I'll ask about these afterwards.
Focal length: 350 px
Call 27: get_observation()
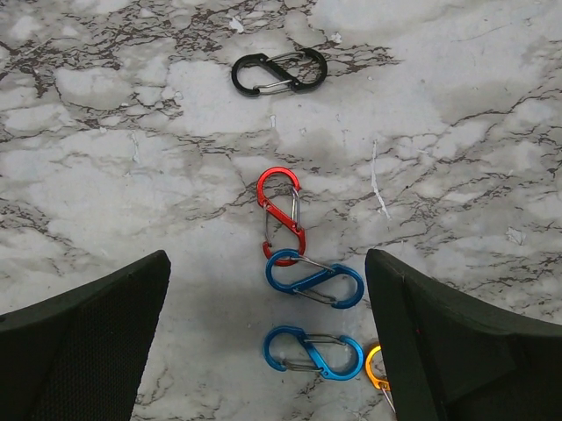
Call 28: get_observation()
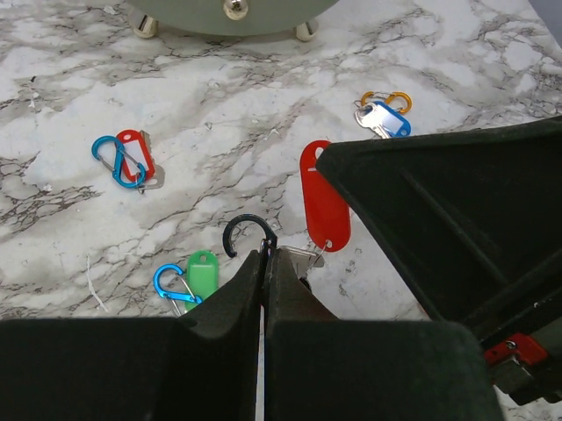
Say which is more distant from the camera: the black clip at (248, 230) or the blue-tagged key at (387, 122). Looks like the blue-tagged key.
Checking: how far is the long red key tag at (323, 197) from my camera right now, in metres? It's about 0.148 m away.
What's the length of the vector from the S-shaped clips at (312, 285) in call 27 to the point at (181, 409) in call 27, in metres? Approximately 0.091 m.
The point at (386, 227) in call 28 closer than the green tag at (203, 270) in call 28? yes
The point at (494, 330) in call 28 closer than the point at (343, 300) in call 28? yes
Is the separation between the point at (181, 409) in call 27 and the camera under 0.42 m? yes
